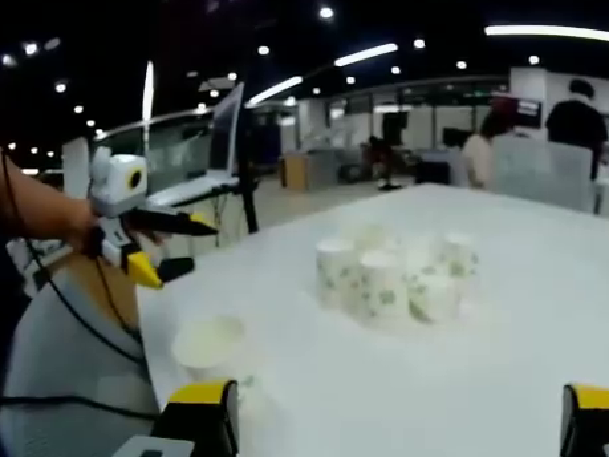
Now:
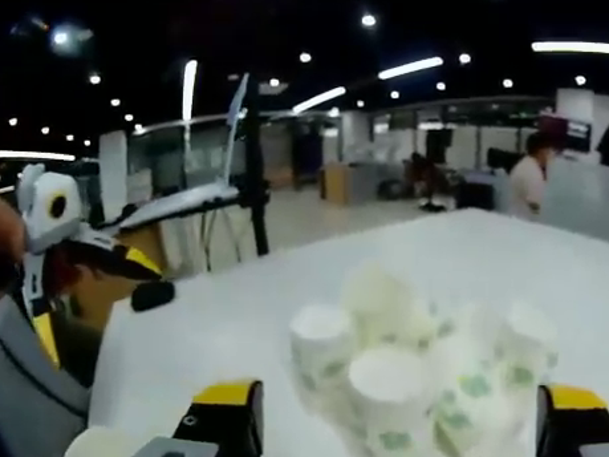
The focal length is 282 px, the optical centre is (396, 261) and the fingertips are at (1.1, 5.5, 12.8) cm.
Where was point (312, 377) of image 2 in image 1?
[332, 279]
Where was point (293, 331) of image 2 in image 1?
[320, 250]
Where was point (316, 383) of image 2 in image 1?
[335, 282]
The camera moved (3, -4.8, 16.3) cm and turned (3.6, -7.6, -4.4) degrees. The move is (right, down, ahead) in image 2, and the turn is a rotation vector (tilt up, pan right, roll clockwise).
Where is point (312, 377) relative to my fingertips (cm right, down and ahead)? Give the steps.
In image 1: (332, 279)
Lens distortion: too large to triangulate
Estimated depth ≈ 19.9 cm
Right of the camera ≈ -6.5 cm
Down from the camera ≈ 9.0 cm
Offset = (right, down, depth) - fingertips = (-6.5, 9.0, 19.9) - (1.1, 5.5, 12.8) = (-7.6, 3.5, 7.1) cm
Between the fingers? no
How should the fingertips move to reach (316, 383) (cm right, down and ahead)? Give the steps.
In image 1: (335, 282)
Lens distortion: too large to triangulate
Estimated depth ≈ 20.0 cm
Right of the camera ≈ -6.2 cm
Down from the camera ≈ 9.5 cm
Offset = (right, down, depth) - fingertips = (-6.2, 9.5, 20.0) - (1.1, 5.5, 12.8) = (-7.3, 4.0, 7.2) cm
Between the fingers? no
